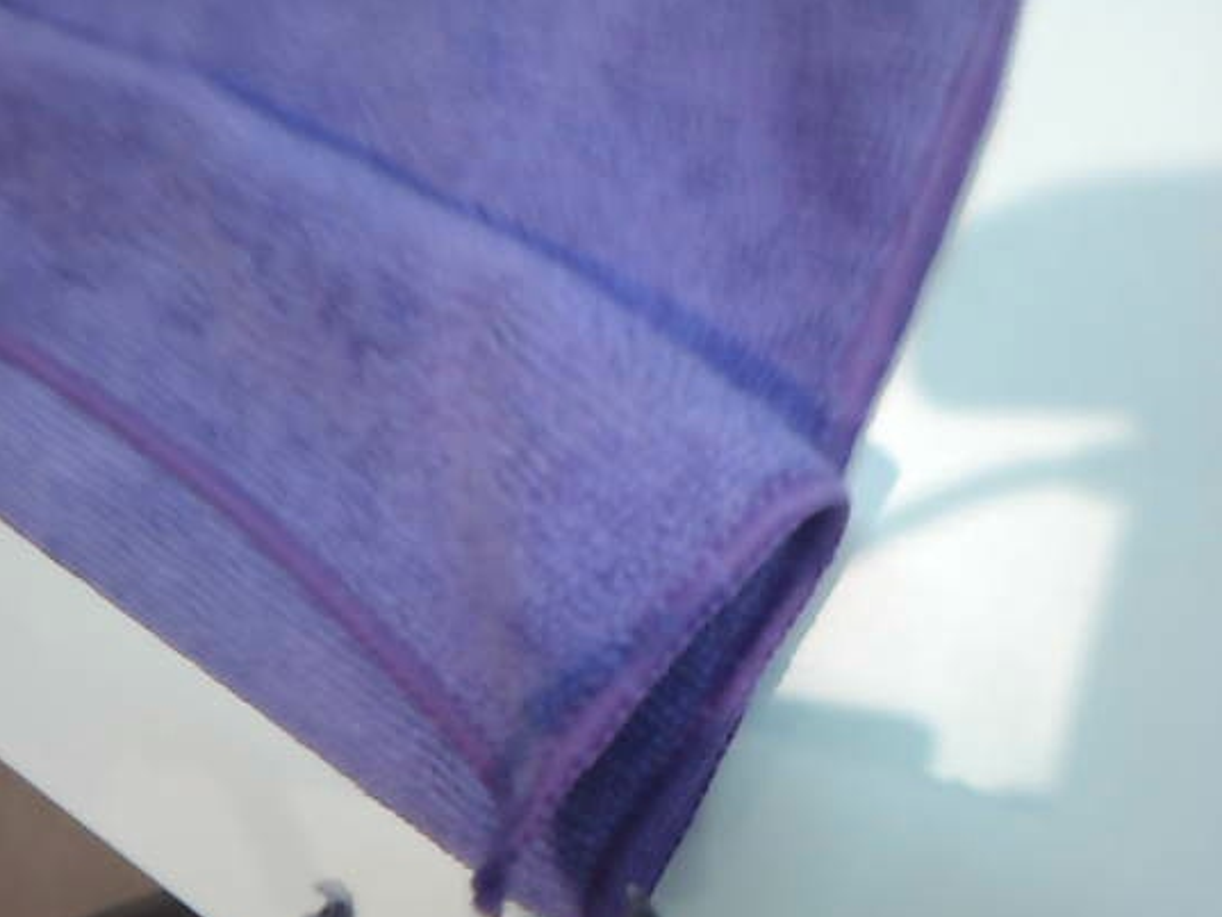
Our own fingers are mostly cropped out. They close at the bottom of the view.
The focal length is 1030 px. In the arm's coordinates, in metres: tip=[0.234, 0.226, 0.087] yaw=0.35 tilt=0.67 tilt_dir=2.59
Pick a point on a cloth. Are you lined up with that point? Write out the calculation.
Cloth: pixel (419, 324)
Where the gripper would land, going straight down: (685, 771)
Gap right in the picture: about -0.039 m
Gap up in the picture: about 0.060 m
Picture right, in the arm's axes = (cos(yaw), sin(yaw)) = (cos(0.35), sin(0.35)) = (0.939, 0.343)
Picture up, in the arm's axes = (-sin(yaw), cos(yaw)) = (-0.343, 0.939)
Move = gap right * picture right + gap up * picture up = -0.039 * (0.939, 0.343) + 0.060 * (-0.343, 0.939) = (-0.057, 0.043) m
New position = tip + move = (0.234, 0.226) + (-0.057, 0.043) = (0.177, 0.269) m
Length of the move = sqrt((-0.057)^2 + 0.043^2) = 0.071 m
Lined up (within 0.02 m)? 0.071 >= 0.02, so no
